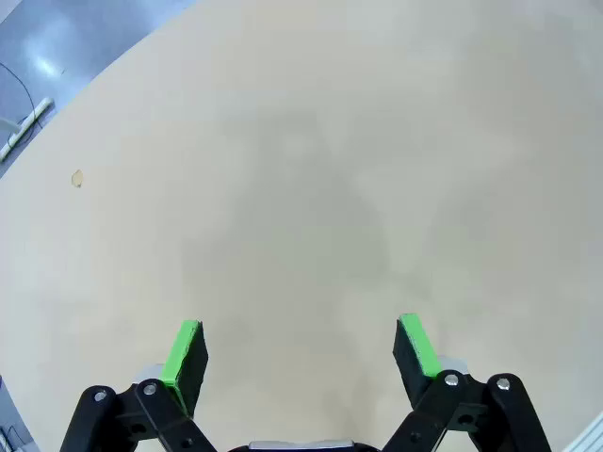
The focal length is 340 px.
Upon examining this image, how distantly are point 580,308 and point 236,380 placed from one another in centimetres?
31.0

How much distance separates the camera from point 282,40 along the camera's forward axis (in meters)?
0.285

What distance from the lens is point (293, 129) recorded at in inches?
10.72

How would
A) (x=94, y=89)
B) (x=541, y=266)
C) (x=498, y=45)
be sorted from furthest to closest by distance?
1. (x=94, y=89)
2. (x=498, y=45)
3. (x=541, y=266)

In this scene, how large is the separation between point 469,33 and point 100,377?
487 mm

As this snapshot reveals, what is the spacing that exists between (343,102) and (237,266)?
0.161 meters

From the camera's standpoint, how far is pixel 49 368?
27.0cm

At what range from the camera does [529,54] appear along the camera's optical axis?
25.9 centimetres

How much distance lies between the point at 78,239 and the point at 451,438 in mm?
382

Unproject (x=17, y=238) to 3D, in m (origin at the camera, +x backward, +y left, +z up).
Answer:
(-0.293, 0.322, -0.007)

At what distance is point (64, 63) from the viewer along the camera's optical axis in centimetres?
141.4

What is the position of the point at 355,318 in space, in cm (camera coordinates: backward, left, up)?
(-25.0, -4.2, -6.5)

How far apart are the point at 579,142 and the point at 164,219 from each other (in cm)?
39.6

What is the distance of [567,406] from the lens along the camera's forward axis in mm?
217

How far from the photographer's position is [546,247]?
0.784 feet

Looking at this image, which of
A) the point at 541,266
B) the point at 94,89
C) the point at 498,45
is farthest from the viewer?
the point at 94,89

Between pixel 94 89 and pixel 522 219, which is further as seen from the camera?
pixel 94 89

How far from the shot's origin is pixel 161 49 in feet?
0.984

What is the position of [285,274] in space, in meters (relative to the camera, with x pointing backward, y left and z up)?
(-0.259, 0.011, -0.032)

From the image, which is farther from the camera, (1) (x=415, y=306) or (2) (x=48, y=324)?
(2) (x=48, y=324)

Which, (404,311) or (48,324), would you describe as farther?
(48,324)

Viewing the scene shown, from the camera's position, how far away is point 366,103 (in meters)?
0.269

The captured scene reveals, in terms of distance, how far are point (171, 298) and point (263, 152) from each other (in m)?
0.142
